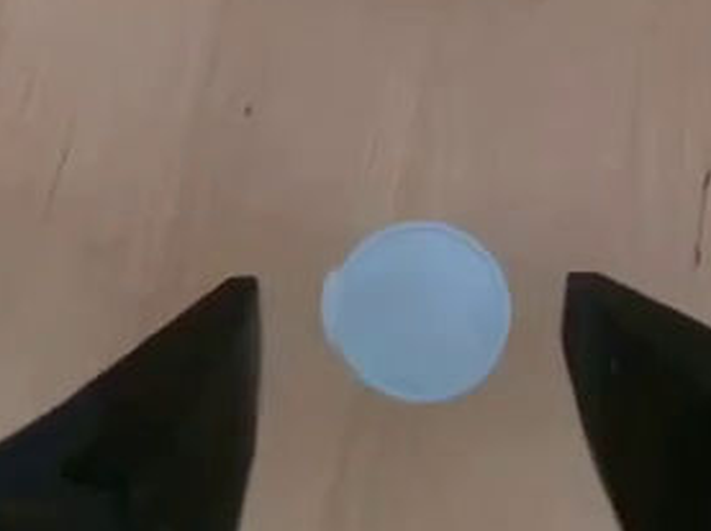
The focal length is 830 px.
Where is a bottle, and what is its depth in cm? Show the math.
Location: (414, 309)
Edges: (355, 247), (486, 378)
Apparent span = √((486 − 355)² + (378 − 247)²) = 185 px
True span ≈ 2.6 cm
Distance from the camera = focal length × true span ÷ apparent span = 830 × 2.6 ÷ 185 = 11.7 cm
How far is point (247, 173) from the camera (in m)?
0.180
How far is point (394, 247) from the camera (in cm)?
11.8
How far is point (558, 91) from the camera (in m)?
0.180
